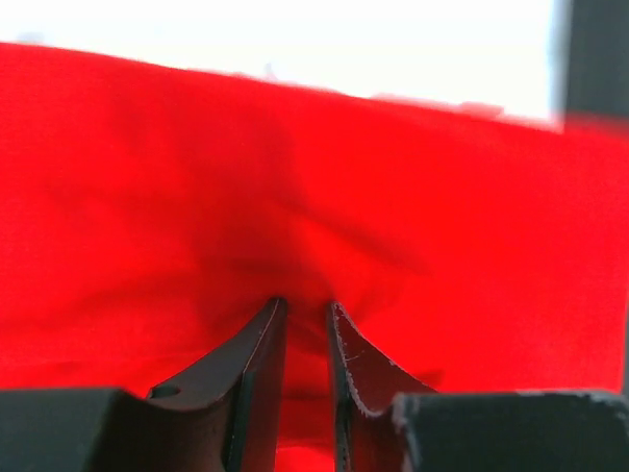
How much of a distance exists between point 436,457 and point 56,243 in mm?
133

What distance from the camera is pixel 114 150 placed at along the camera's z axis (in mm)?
125

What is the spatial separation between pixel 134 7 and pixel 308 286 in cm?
10.3

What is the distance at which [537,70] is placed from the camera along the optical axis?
144 millimetres

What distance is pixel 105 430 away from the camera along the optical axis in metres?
0.032

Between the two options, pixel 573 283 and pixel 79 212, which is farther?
pixel 573 283

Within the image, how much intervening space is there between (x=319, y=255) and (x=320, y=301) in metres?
0.017

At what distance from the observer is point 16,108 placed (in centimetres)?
12.1

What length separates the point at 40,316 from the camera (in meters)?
0.129

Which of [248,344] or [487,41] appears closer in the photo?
[248,344]

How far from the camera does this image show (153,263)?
0.132 metres

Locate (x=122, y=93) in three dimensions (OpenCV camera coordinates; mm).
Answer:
(-58, -43, 123)

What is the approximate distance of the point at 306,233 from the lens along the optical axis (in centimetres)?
13.8

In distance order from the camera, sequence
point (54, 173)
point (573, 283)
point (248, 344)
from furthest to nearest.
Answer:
point (573, 283)
point (54, 173)
point (248, 344)

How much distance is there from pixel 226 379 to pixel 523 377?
0.449ft

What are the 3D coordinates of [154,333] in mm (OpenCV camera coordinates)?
(-54, 33, 137)

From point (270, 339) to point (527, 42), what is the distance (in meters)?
0.134

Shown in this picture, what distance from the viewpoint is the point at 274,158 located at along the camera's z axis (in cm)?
13.2

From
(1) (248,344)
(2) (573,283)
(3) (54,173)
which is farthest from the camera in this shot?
(2) (573,283)

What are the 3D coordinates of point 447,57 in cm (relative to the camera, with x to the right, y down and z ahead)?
(4.6, -6.2, 13.9)

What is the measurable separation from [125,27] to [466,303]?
14.9cm

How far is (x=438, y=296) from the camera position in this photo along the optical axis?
0.152 metres

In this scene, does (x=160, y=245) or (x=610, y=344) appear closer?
(x=160, y=245)
